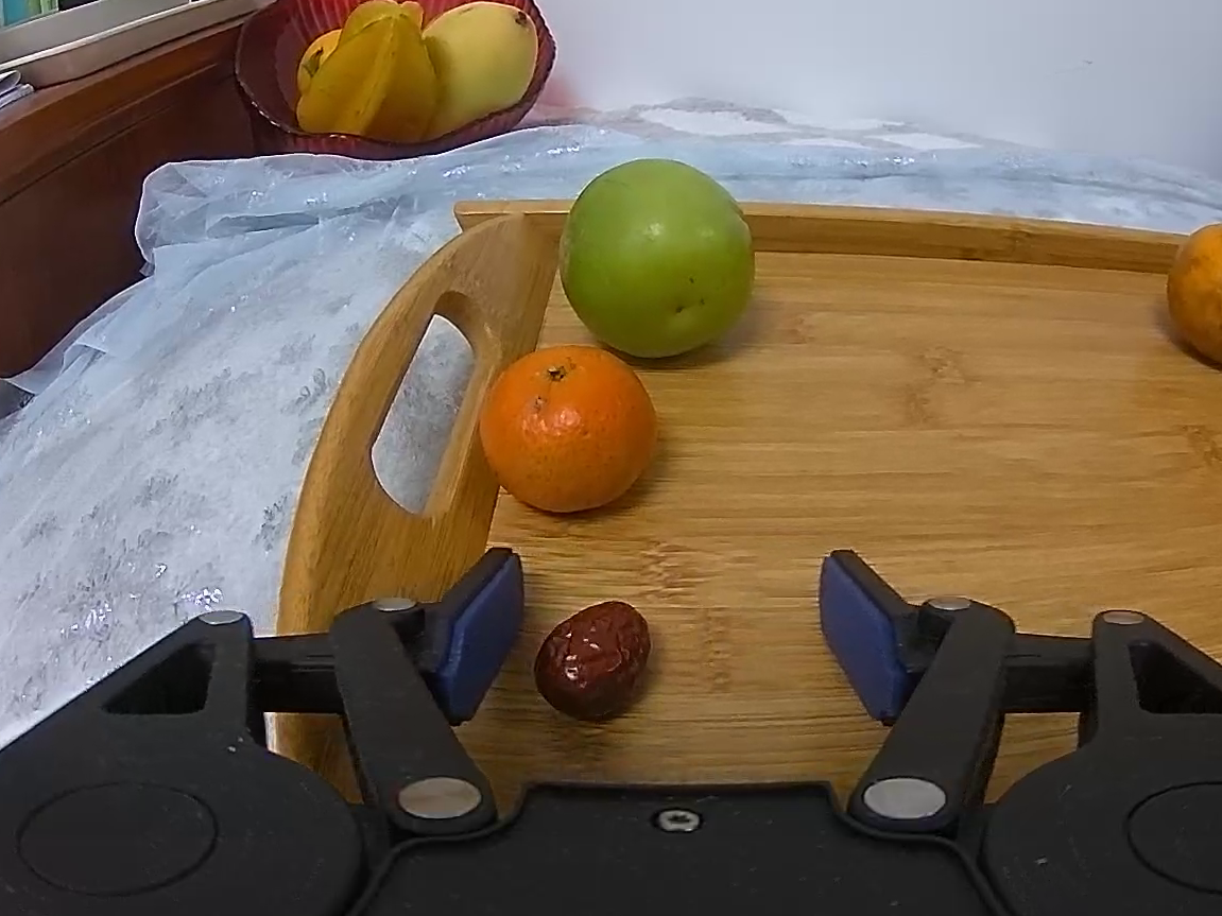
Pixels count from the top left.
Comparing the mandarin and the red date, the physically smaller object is the red date.
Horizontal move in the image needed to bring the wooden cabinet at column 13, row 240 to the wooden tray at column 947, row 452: right.
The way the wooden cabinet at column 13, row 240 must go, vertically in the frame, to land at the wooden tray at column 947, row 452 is down.
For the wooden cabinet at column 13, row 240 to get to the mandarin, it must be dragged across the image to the right.
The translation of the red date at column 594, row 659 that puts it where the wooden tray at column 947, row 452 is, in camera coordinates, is 4 inches to the right, 1 inch up and 3 inches forward.
